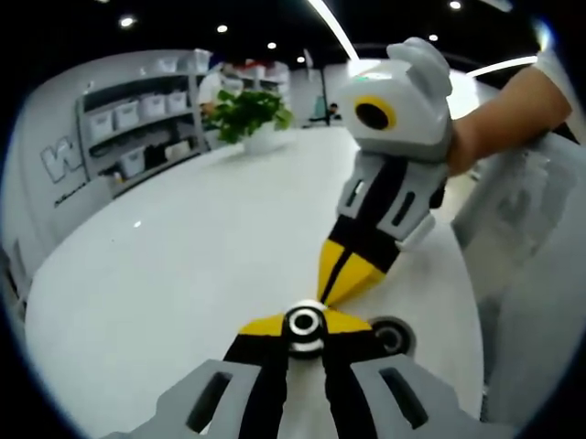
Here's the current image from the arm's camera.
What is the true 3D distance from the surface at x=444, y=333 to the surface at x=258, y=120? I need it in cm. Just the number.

77.9

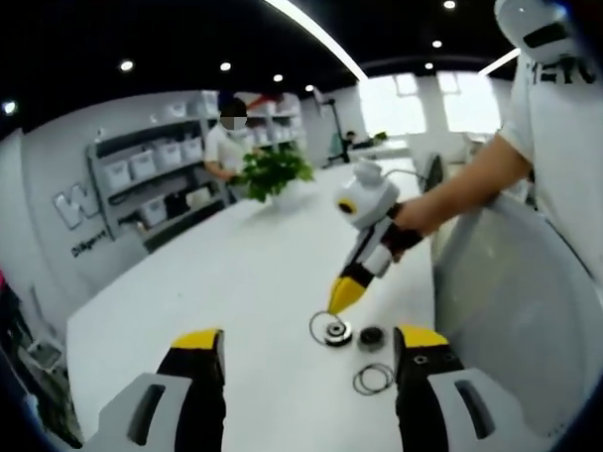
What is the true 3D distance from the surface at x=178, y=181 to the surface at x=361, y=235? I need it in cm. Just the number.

289.5

